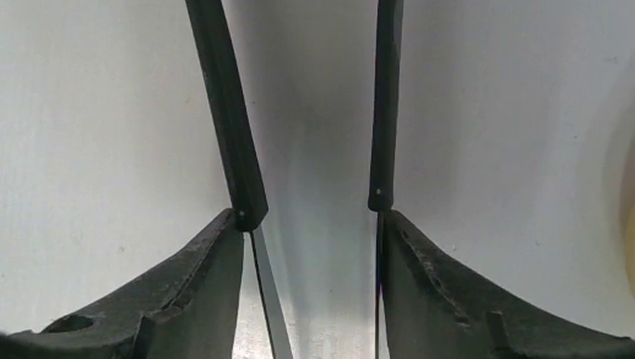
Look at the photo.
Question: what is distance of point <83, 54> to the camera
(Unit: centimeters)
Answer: 15cm

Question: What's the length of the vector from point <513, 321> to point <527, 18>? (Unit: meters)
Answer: 0.10m

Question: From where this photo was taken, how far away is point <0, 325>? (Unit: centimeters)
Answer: 17cm

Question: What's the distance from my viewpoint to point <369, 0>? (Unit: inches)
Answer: 6in

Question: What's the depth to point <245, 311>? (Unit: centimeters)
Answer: 16cm

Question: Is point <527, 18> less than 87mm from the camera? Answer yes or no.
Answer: No

